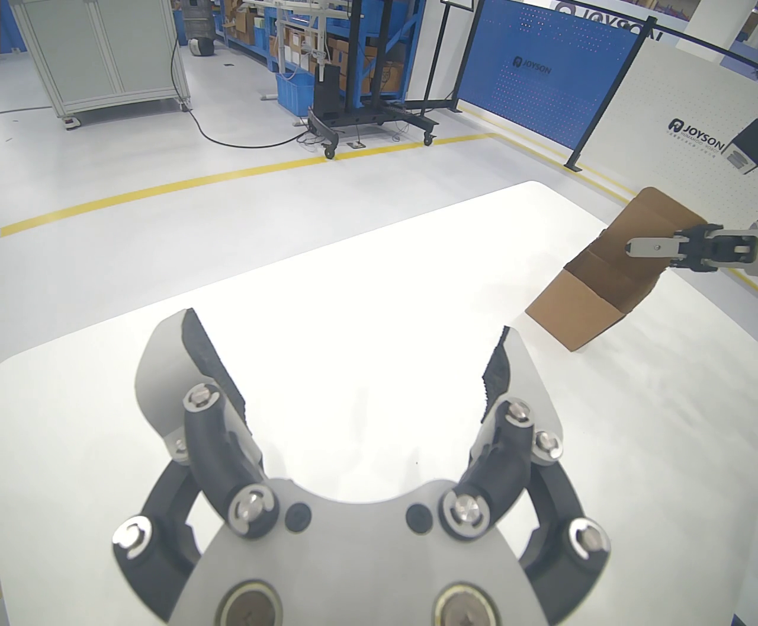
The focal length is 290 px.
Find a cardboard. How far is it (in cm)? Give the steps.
Position in the image: (598, 287)
Edge pixels: (591, 242), (645, 296)
Size in pixels = sqrt((645 - 591)**2 + (296 - 242)**2) = 76 px
Physical size ~ 8.6 cm
Distance = focal length * physical size / size in pixels = 290 * 8.6 / 76 = 32.8 cm
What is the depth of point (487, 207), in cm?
56.0
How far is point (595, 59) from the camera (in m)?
2.063
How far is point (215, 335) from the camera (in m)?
0.283
